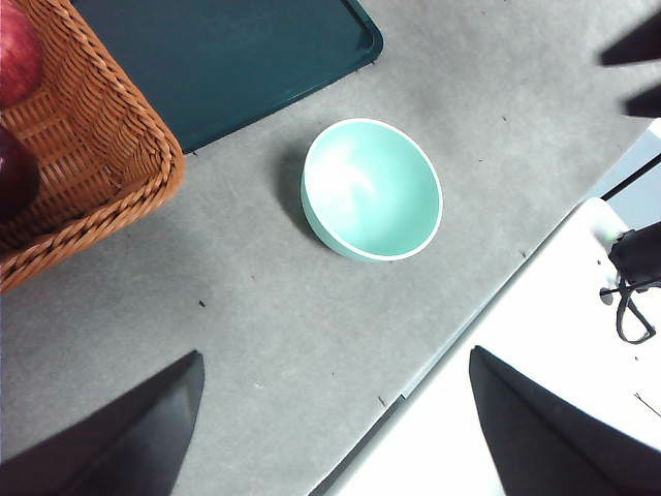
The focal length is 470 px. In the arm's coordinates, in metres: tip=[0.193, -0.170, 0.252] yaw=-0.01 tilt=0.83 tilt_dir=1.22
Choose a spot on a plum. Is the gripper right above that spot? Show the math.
Plum: pixel (16, 171)
Where the gripper would land: (229, 419)
Gap right in the image ~ -0.139 m
Gap up in the image ~ 0.128 m
Image right, in the arm's axes = (cos(yaw), sin(yaw)) = (cos(-0.01), sin(-0.01)) = (1.000, -0.010)
Image up, in the arm's axes = (-sin(yaw), cos(yaw)) = (0.010, 1.000)
Move = gap right * image right + gap up * image up = -0.139 * (1.000, -0.010) + 0.128 * (0.010, 1.000) = (-0.138, 0.129) m
Goal = tip + move = (0.193, -0.170) + (-0.138, 0.129) = (0.055, -0.041) m
Length of the move = sqrt((-0.138)**2 + 0.129**2) = 0.189 m
Lined up (within 0.02 m)? 0.189 >= 0.02, so no
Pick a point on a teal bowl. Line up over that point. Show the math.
Teal bowl: pixel (372, 190)
Where the gripper would land: (229, 419)
Gap right in the image ~ 0.111 m
Gap up in the image ~ 0.198 m
Image right, in the arm's axes = (cos(yaw), sin(yaw)) = (cos(-0.01), sin(-0.01)) = (1.000, -0.010)
Image up, in the arm's axes = (-sin(yaw), cos(yaw)) = (0.010, 1.000)
Move = gap right * image right + gap up * image up = 0.111 * (1.000, -0.010) + 0.198 * (0.010, 1.000) = (0.113, 0.197) m
Goal = tip + move = (0.193, -0.170) + (0.113, 0.197) = (0.306, 0.027) m
Length of the move = sqrt(0.113**2 + 0.197**2) = 0.227 m
Lined up to begin with (within 0.02 m)? 0.227 >= 0.02, so no
